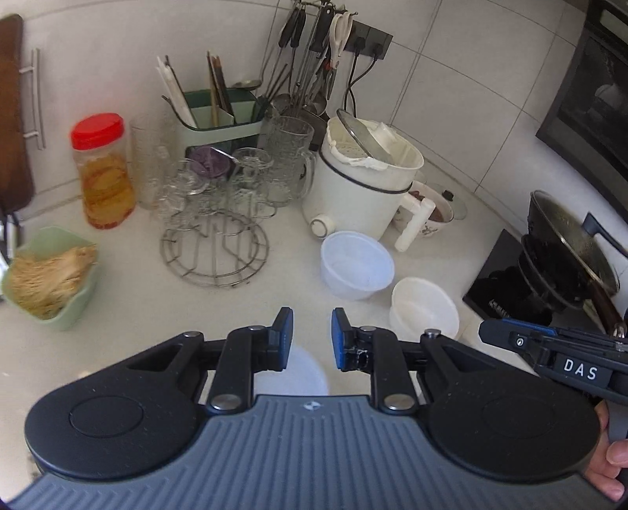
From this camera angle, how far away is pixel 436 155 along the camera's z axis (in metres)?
0.959

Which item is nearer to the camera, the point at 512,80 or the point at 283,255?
the point at 283,255

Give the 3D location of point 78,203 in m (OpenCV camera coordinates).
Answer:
(-0.435, -0.080, 0.412)

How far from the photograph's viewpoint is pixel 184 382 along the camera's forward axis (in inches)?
2.71

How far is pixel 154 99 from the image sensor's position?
0.406 m

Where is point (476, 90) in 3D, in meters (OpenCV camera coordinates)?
(0.532, -0.508, 0.752)

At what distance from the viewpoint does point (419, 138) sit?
3.218 feet

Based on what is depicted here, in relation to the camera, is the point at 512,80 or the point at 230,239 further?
the point at 512,80

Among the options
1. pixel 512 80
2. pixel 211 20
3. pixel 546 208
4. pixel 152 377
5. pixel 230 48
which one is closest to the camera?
pixel 152 377

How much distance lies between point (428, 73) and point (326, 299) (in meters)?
0.891

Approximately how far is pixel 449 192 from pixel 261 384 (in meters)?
0.711

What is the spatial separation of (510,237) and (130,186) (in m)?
0.970

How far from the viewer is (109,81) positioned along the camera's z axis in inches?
12.79

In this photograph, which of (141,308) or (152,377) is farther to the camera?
(141,308)

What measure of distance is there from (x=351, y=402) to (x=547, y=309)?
715mm

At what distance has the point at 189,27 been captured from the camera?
1.170 feet

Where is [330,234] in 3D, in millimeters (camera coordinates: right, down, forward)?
(28, -19, 490)

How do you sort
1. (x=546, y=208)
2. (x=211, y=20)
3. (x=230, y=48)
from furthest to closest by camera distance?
(x=546, y=208) > (x=230, y=48) > (x=211, y=20)

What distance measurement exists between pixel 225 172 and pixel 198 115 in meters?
0.148

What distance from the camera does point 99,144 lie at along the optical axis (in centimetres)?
31.6

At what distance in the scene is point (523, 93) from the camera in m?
0.640

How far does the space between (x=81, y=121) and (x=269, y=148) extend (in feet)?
1.099

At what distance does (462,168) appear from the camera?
2.966 feet
